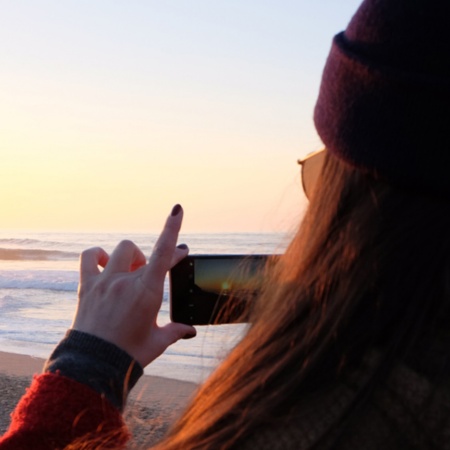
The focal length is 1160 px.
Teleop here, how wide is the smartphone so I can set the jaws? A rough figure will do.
approx. 8 cm
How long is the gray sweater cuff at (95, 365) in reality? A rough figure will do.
approx. 8 cm
